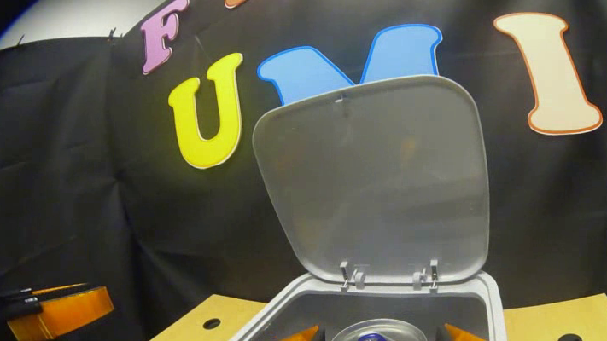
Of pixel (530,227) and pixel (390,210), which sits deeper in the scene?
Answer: Pixel (530,227), I'd say.
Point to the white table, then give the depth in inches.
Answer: The camera can't see the white table from here.
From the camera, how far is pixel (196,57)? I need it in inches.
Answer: Estimated at 25.7 in.
